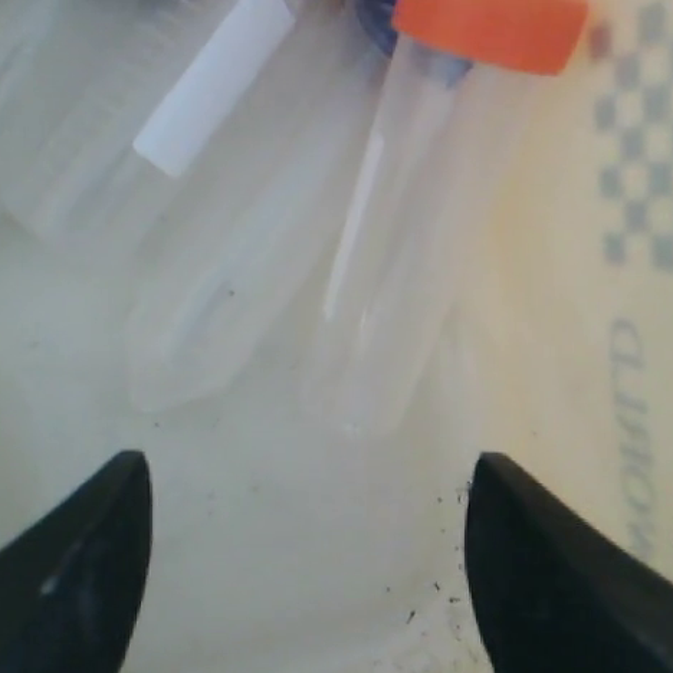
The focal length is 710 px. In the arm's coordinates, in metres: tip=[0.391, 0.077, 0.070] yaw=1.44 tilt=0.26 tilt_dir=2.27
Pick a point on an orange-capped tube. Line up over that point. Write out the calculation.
Orange-capped tube: pixel (370, 330)
Spot straight below the gripper: (266, 390)
Gap right in the picture: about 0.028 m
Gap up in the picture: about 0.016 m
Picture right, in the arm's axes = (cos(yaw), sin(yaw)) = (cos(1.44), sin(1.44)) = (0.130, 0.991)
Picture up, in the arm's axes = (-sin(yaw), cos(yaw)) = (-0.991, 0.130)
Move = gap right * picture right + gap up * picture up = 0.028 * (0.130, 0.991) + 0.016 * (-0.991, 0.130) = (-0.012, 0.030) m
New position = tip + move = (0.391, 0.077) + (-0.012, 0.030) = (0.379, 0.107) m
Length of the move = sqrt((-0.012)^2 + 0.030^2) = 0.032 m
Lined up before the move (within 0.02 m)? 0.032 >= 0.02, so no
